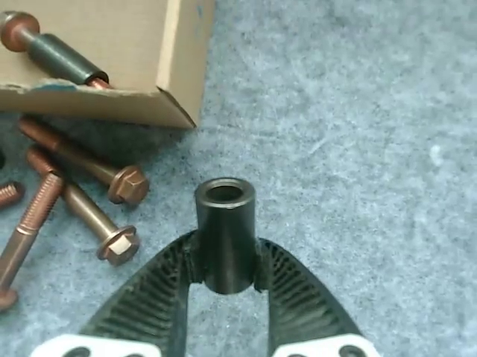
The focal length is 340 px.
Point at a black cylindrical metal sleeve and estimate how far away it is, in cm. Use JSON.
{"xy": [223, 213], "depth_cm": 10.1}
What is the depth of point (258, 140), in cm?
16.4
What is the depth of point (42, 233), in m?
0.17
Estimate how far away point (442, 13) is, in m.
0.16
